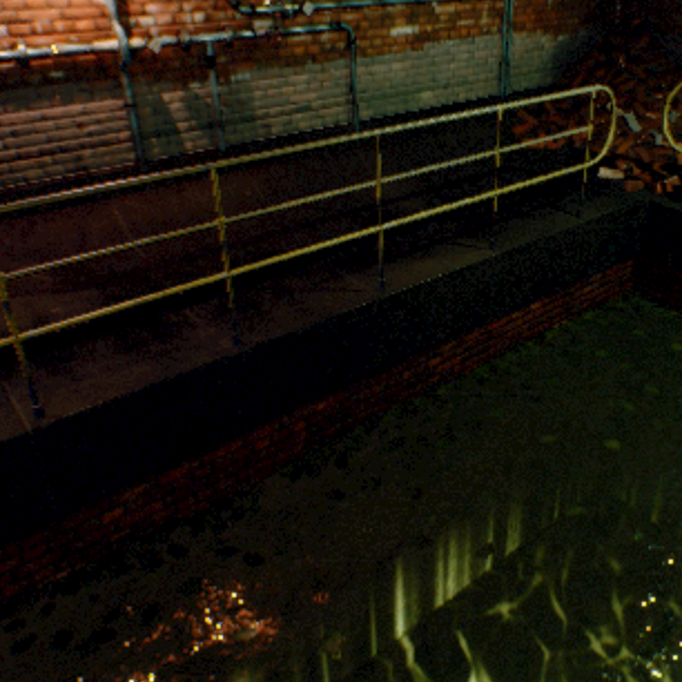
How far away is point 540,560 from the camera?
893cm

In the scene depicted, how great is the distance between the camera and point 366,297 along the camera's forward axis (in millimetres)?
5700

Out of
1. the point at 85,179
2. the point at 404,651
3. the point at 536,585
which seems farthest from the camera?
the point at 536,585

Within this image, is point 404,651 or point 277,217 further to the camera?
point 404,651

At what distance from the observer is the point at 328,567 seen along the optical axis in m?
6.83

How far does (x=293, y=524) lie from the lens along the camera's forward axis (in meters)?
6.31

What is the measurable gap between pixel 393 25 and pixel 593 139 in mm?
2935

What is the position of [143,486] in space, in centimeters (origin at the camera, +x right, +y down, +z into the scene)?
(-127, 96, 529)

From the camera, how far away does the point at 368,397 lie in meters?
6.19

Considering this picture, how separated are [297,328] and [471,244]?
6.66 ft

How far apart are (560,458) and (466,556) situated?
1.64 metres

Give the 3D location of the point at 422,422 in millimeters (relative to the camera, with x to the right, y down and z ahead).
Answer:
(815, 740, 6745)

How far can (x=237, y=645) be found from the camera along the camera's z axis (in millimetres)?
6551

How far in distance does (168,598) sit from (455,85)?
6.03 m

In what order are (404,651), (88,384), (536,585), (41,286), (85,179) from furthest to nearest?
1. (536,585)
2. (404,651)
3. (85,179)
4. (41,286)
5. (88,384)

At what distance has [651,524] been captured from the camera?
8897mm

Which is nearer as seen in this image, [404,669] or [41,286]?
[41,286]

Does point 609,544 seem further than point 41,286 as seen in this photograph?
Yes

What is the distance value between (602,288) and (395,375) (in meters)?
2.94

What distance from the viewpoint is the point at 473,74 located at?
26.9ft

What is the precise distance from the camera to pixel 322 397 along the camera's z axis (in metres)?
5.78

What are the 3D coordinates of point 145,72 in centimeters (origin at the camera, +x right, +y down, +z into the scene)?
(-160, -231, 628)

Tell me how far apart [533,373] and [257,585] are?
11.1ft
